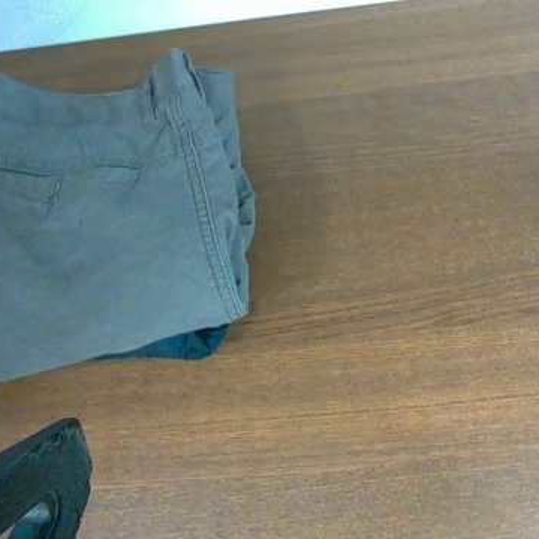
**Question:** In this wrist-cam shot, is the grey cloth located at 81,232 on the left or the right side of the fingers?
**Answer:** Going by the photo, left.

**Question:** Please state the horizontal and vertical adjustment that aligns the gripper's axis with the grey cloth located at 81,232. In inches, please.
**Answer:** The gripper should go 7.1 in left and 2.3 in down.

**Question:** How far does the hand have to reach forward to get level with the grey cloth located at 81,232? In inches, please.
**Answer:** The grey cloth located at 81,232: 10.1 in.

